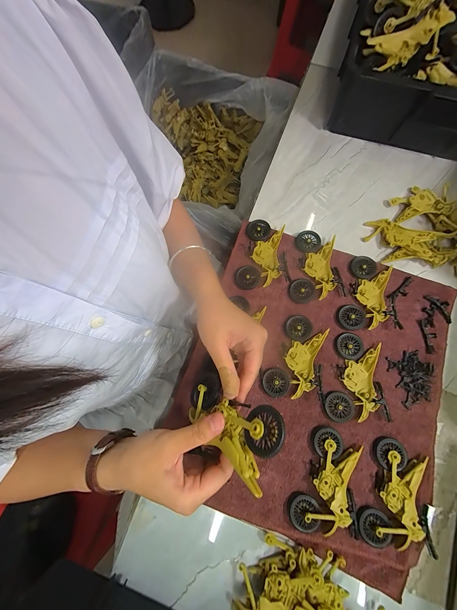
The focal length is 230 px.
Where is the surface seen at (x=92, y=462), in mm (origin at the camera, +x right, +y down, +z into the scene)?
(-126, 145, 212)

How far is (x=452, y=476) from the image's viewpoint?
295 mm

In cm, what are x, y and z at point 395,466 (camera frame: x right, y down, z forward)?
(20.4, 19.6, 28.0)

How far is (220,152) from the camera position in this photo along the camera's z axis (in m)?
0.662

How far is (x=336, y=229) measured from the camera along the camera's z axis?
15.04 inches

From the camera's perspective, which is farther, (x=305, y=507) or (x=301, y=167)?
(x=301, y=167)

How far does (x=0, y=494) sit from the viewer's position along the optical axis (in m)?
0.241

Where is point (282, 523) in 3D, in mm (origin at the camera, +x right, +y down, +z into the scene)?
(66, 265, 280)

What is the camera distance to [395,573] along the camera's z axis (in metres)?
0.266

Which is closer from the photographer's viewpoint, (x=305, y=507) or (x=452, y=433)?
(x=305, y=507)

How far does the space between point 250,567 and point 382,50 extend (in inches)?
26.79

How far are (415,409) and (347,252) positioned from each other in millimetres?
239

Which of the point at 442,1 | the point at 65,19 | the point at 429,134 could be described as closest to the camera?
the point at 65,19

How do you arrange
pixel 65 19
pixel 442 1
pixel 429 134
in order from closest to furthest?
1. pixel 65 19
2. pixel 442 1
3. pixel 429 134

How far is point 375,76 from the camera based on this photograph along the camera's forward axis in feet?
1.033

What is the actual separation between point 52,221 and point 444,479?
50.6 centimetres

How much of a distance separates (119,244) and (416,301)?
1.332 ft

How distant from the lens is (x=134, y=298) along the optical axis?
22.6 centimetres

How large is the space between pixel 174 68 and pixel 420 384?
3.016ft

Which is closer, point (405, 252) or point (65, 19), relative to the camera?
point (65, 19)

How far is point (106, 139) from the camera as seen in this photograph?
0.174 metres

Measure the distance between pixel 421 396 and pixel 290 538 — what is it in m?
0.247

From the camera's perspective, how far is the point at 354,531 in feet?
0.895
